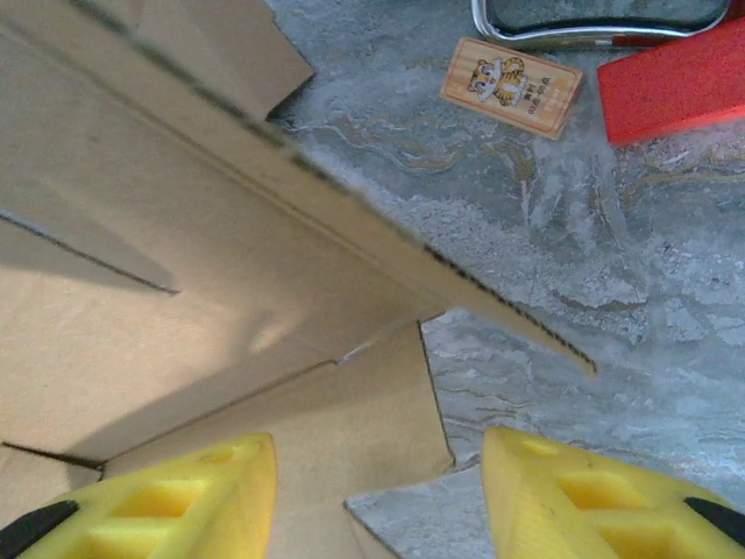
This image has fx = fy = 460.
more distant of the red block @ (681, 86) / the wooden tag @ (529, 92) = wooden tag
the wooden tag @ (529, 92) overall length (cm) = 6.0
